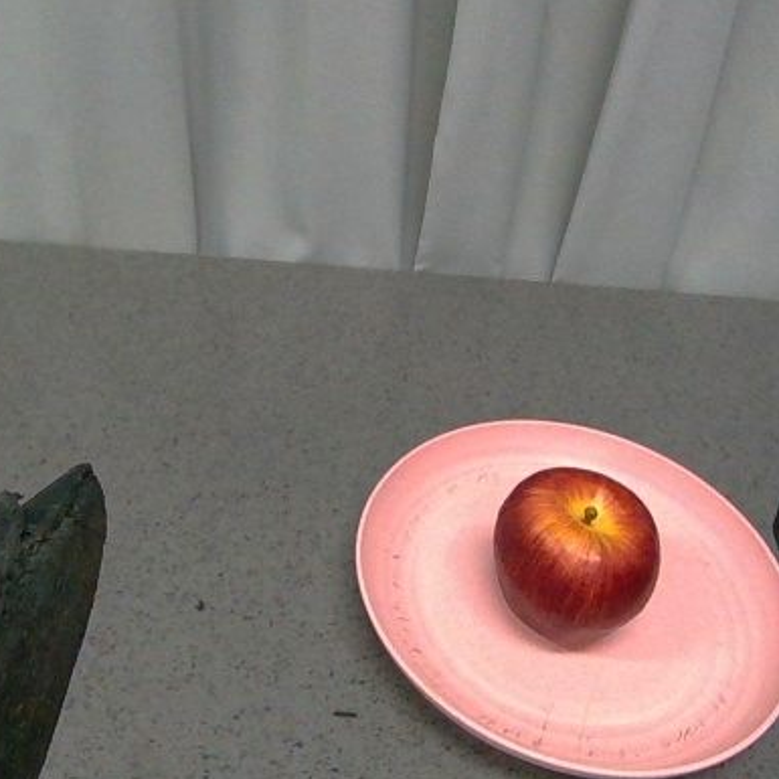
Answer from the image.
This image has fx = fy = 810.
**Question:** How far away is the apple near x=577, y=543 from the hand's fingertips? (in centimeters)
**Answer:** 29.3 cm.

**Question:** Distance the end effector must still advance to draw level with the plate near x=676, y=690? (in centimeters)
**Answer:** 17.2 cm.

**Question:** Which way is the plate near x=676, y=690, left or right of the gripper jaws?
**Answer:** Right.

